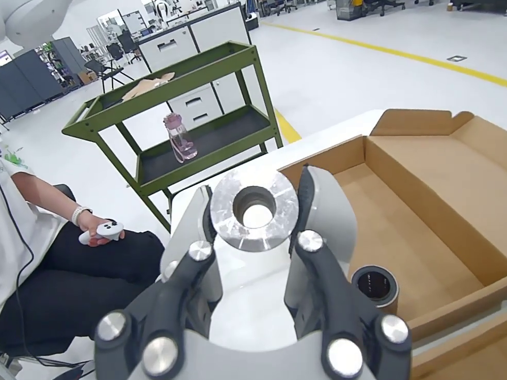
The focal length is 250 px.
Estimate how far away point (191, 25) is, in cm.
152.8
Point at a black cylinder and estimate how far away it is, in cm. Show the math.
Pixel: (375, 285)
Edges: (360, 268), (397, 302)
Size in pixels = √((397 − 360)² + (302 − 268)²) = 50 px
Real size ≈ 5.2 cm
Depth = focal length × real size / size in pixels = 250 × 5.2 / 50 = 26.0 cm
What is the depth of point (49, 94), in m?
4.801
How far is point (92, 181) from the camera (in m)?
2.154
